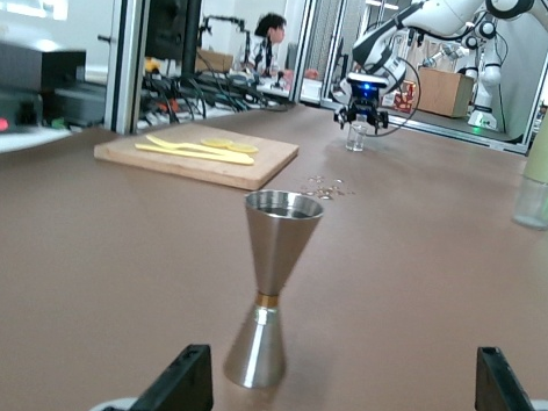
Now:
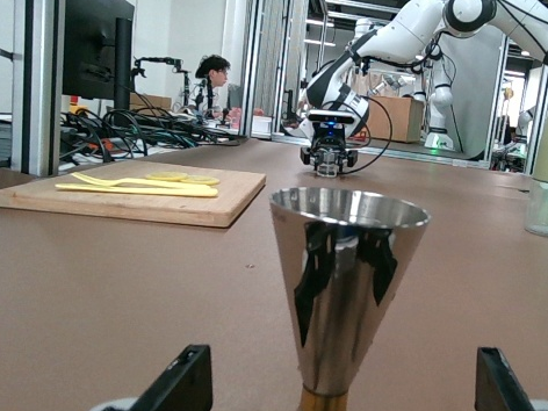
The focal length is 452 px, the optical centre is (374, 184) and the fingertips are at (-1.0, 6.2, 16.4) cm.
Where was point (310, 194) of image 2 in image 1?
[268, 194]
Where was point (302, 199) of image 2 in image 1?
[263, 197]
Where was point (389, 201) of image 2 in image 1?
[308, 200]
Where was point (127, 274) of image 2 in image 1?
[182, 219]
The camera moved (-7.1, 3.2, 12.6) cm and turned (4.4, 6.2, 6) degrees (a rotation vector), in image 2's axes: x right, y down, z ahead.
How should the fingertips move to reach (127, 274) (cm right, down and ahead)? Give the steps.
Match in image 1: (182, 219)
Lens distortion: small
Without the rotation = (182, 219) rotated by (-4.4, -6.2, -6) degrees = (126, 281)
Shift in y = 281 - 274 = 7 px, too small to triangulate
Estimated depth ~ 33.8 cm
Right of the camera ~ -18.7 cm
Down from the camera ~ 6.8 cm
From the fingertips = (right, down, depth) - fingertips = (-18.7, 6.8, 33.8) - (-1.0, 6.2, 16.4) = (-17.7, 0.6, 17.4) cm
Between the fingers? no
